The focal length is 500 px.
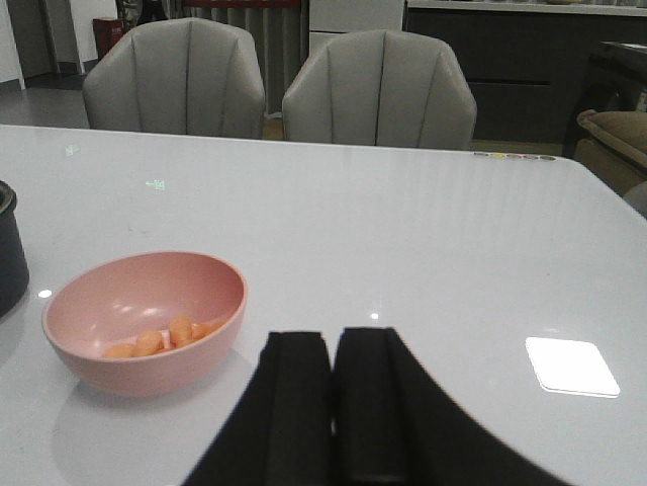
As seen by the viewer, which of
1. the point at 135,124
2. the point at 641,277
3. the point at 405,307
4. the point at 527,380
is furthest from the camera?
the point at 135,124

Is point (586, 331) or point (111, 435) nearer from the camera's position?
point (111, 435)

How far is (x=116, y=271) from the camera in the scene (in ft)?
1.24

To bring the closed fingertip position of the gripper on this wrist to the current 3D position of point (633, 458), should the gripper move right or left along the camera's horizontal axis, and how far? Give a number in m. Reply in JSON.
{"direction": "right", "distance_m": 0.191}

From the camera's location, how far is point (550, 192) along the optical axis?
71.7 cm

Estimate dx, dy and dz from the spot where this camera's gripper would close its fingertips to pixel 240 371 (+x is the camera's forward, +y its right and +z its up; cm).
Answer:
(25.2, -6.3, -7.1)

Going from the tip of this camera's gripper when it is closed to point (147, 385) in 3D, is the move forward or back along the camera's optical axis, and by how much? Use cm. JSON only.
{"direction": "forward", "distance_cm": 18.7}

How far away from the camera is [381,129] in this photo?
128.7cm

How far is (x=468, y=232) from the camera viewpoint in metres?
0.59

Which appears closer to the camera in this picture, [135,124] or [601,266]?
[601,266]

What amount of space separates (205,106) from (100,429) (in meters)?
1.14

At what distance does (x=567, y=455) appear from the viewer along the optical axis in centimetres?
31.1

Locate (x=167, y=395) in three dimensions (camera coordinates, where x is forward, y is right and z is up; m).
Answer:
(0.344, -0.105, -0.113)

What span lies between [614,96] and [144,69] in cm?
150.1

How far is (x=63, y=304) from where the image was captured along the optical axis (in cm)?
33.8

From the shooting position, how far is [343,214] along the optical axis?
629 millimetres

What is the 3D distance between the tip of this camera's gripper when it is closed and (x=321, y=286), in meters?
0.36

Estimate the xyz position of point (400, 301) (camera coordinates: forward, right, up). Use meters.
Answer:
(0.458, 0.074, -0.064)

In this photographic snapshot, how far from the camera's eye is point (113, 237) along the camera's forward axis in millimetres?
552

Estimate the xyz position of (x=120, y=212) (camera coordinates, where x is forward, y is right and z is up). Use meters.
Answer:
(0.614, -0.245, 0.023)

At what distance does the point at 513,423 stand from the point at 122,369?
0.25 meters

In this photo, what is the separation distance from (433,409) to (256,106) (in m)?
1.22

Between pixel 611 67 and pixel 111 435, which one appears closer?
pixel 111 435

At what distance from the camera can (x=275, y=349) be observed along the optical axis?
0.10 meters

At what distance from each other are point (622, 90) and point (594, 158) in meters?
0.40

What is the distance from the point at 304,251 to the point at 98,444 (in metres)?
0.28

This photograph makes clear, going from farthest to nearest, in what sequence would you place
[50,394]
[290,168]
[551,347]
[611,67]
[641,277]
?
[611,67] > [290,168] > [641,277] > [551,347] > [50,394]
